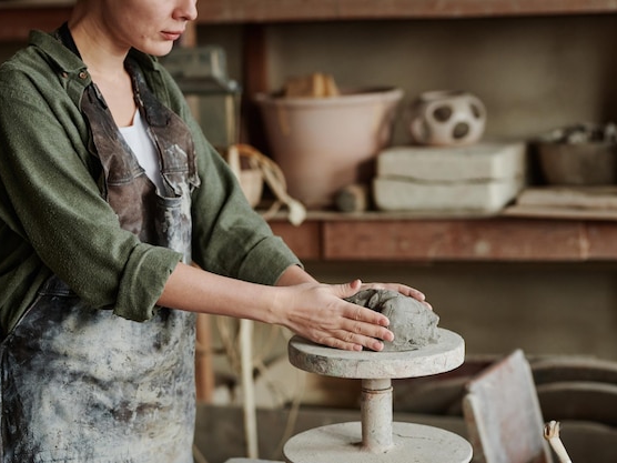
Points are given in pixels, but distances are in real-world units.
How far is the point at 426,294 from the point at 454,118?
0.86 metres

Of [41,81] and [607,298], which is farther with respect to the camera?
[607,298]

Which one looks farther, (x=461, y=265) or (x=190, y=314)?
(x=461, y=265)

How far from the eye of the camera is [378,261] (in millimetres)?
4033

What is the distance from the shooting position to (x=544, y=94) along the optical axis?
384cm

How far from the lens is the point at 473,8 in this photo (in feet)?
10.7

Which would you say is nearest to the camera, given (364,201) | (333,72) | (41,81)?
(41,81)

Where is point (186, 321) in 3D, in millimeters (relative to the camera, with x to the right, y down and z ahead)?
(-229, 169, 2053)

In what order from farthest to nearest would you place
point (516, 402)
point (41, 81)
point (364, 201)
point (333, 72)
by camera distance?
point (333, 72), point (364, 201), point (516, 402), point (41, 81)

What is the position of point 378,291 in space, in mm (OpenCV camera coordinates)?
(118, 101, 1827)

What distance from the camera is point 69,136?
5.92 ft

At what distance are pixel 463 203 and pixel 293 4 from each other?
808 mm

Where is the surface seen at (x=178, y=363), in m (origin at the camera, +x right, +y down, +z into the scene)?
(-0.24, 0.25, 2.04)

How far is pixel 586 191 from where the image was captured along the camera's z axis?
3345 mm

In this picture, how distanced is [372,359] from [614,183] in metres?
1.97

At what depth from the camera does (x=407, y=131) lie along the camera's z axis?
3597 mm

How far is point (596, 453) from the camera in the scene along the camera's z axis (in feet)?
10.9

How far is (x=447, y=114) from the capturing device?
11.5 feet

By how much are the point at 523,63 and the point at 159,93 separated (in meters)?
2.08

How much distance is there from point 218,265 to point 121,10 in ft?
1.77

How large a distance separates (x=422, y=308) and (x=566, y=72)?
2239 millimetres

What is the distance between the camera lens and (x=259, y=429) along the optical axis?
12.2 ft
